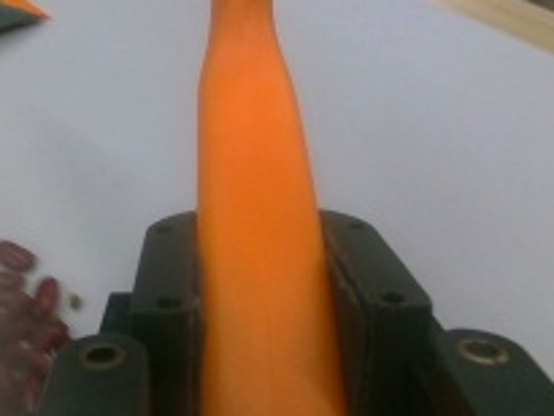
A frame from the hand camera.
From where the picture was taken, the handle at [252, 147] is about 0.095 meters away.
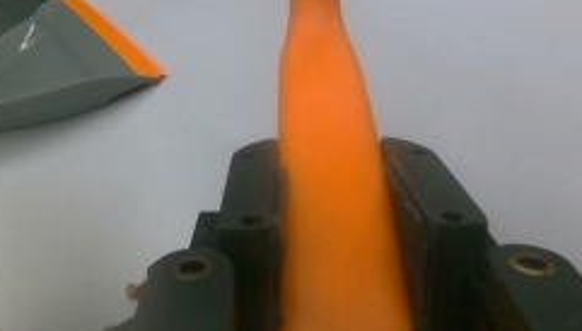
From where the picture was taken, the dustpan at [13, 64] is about 0.368 meters away.
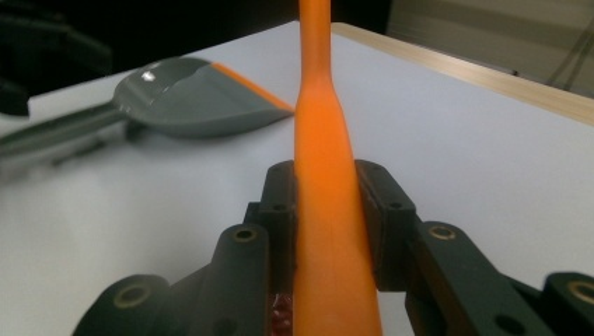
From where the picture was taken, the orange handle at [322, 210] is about 0.087 meters away.
